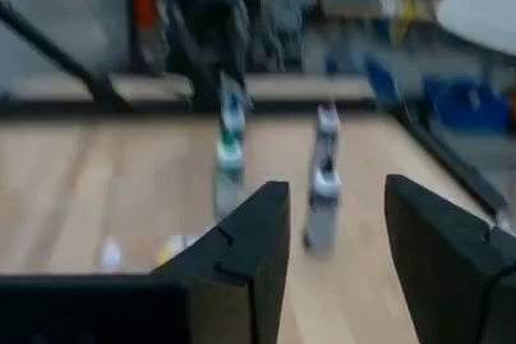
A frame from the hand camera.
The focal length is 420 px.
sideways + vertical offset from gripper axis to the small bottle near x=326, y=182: You'd move 19 mm to the right and 155 mm down.
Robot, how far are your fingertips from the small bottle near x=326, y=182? The gap is 324 mm.
